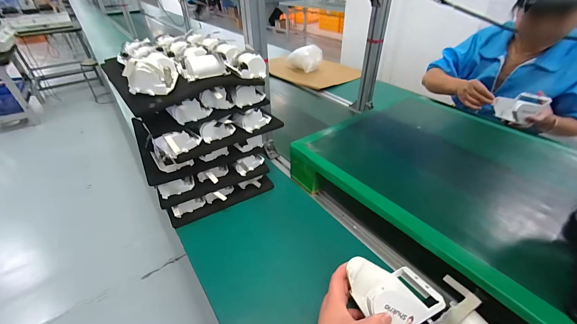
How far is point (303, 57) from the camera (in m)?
1.291
